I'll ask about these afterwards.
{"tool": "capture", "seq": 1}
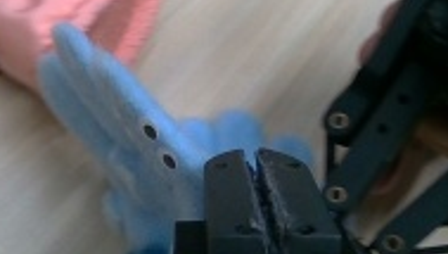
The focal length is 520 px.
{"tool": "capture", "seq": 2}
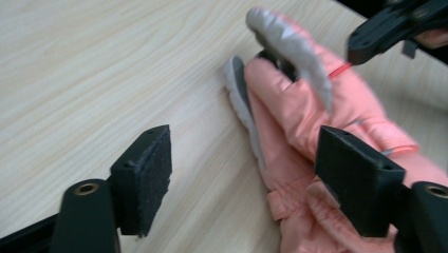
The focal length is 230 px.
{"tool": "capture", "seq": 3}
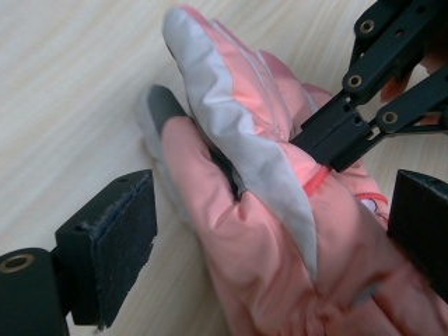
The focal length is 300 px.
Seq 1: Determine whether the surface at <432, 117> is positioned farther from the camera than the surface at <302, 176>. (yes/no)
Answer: Yes
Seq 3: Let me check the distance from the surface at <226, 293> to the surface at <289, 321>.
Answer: 2.5 centimetres
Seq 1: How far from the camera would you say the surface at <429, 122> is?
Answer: 16.1 centimetres
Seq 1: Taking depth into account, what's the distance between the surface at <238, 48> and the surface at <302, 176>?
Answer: 15.7 centimetres
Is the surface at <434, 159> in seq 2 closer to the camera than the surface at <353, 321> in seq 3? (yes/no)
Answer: No
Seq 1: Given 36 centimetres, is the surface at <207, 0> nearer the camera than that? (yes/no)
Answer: Yes
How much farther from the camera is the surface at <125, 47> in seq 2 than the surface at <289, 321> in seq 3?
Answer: 15.3 centimetres
